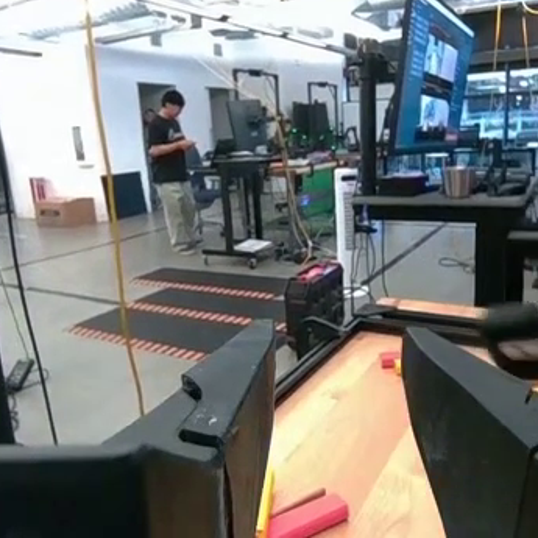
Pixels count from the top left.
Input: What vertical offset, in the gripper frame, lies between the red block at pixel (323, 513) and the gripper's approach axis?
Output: Nudge it 0.294 metres down.
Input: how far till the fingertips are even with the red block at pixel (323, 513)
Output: About 0.235 metres.
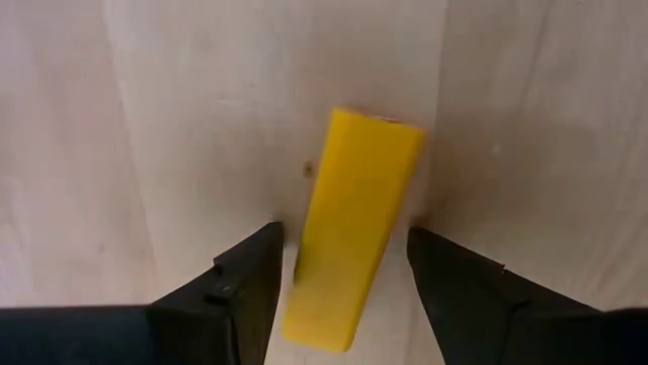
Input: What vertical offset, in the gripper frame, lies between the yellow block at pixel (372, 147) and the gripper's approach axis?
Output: Nudge it 0.035 metres up.
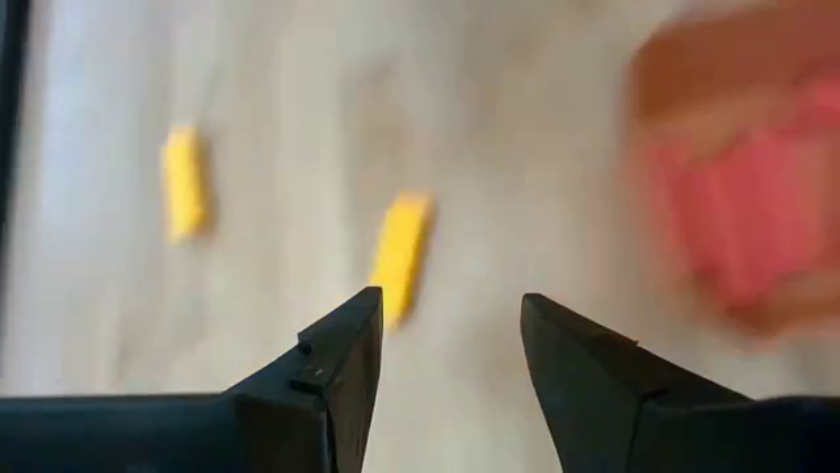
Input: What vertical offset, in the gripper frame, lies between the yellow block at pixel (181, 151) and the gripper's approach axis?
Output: Nudge it 0.010 metres up.
